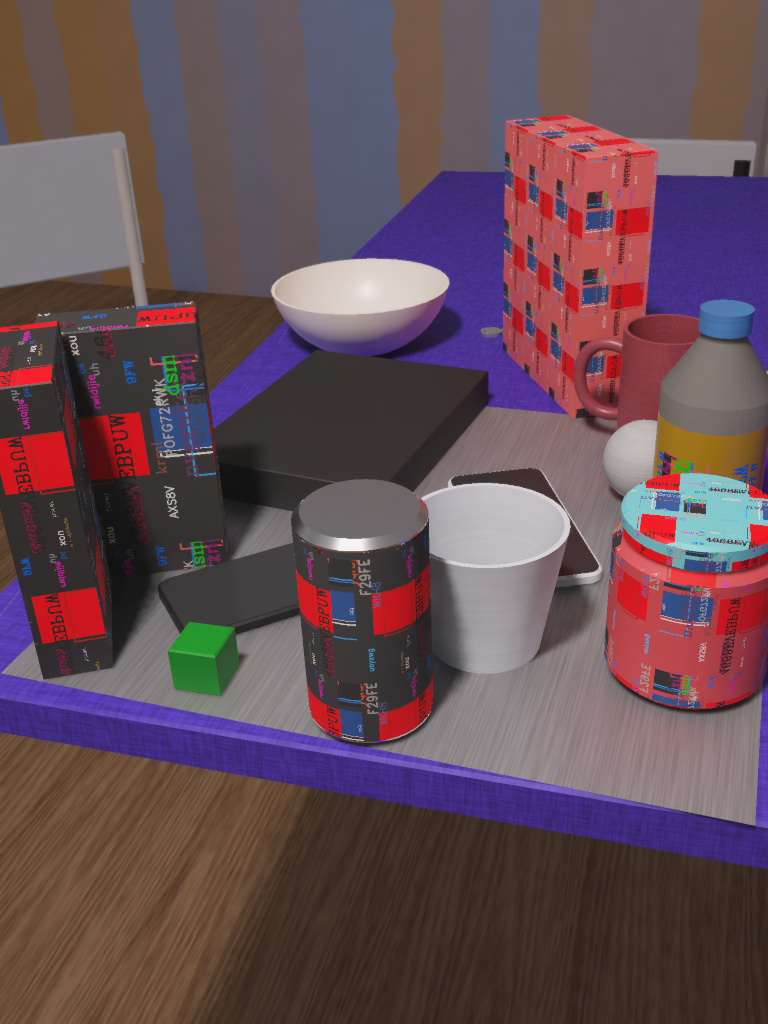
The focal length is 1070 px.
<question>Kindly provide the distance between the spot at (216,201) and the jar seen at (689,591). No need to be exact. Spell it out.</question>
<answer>Three hundred fifty-eight centimetres.</answer>
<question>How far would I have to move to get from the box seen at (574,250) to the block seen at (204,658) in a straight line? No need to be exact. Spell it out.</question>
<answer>Forty-four centimetres.</answer>
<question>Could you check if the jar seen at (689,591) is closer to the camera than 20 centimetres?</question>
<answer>No.</answer>
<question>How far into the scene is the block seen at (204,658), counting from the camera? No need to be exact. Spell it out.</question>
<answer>Fifty-seven centimetres.</answer>
